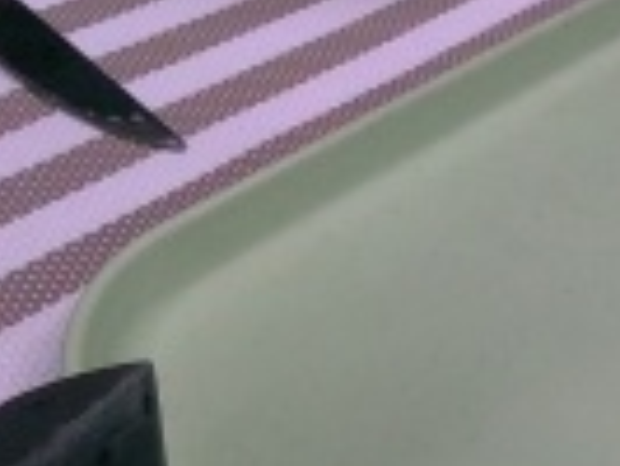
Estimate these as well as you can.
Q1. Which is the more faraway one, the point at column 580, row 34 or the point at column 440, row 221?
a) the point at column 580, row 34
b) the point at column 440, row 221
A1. a)

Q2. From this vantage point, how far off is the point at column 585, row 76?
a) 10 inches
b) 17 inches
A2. a)

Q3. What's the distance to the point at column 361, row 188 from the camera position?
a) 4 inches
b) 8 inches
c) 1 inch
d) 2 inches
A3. b)

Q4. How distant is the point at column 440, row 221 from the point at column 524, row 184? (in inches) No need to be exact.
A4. 1 inch

